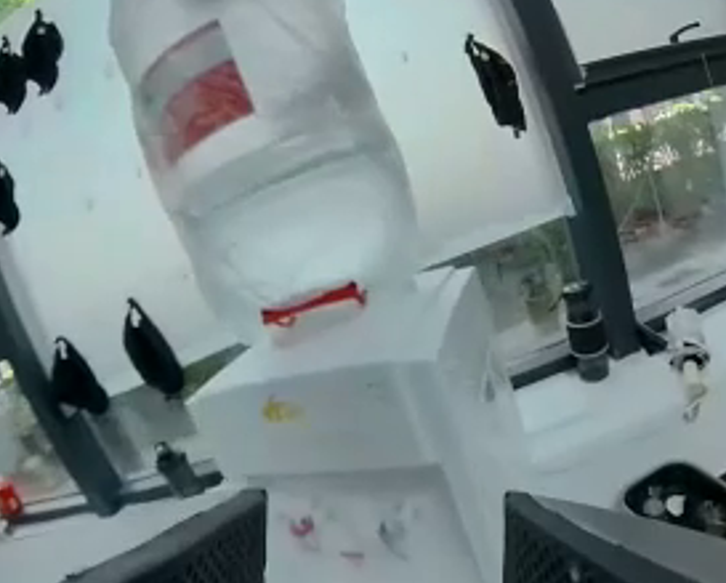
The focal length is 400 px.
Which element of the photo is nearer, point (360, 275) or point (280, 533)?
point (360, 275)

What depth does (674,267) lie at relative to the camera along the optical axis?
3.355 feet

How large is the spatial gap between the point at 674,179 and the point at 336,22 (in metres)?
1.103

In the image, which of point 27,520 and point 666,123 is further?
point 27,520

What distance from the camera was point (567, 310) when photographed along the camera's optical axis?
3.021 feet

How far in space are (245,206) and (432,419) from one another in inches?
9.77

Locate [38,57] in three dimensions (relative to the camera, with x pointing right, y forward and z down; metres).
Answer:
(-0.948, 0.905, -0.688)

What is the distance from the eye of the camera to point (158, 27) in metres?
0.332

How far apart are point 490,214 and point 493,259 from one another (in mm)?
120

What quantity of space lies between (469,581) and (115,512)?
1254 millimetres

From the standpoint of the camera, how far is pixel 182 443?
3.785 feet

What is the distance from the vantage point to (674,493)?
2.322 feet

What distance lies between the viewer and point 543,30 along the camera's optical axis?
0.824 meters

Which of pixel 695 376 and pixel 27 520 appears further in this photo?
pixel 27 520

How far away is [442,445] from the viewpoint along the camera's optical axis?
0.312 m

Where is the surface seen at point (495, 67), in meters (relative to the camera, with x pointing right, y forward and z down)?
(0.320, 0.883, -0.546)

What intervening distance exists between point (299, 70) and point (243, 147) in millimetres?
87

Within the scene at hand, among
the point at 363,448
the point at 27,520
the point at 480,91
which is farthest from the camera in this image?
the point at 27,520

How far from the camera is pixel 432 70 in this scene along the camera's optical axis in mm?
926

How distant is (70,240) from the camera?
103.0cm

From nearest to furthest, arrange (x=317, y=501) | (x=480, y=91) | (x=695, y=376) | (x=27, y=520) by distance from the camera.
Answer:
1. (x=317, y=501)
2. (x=695, y=376)
3. (x=480, y=91)
4. (x=27, y=520)

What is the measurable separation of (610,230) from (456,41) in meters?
0.610

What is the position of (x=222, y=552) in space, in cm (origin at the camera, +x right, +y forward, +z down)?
(-3.0, 7.3, 5.4)
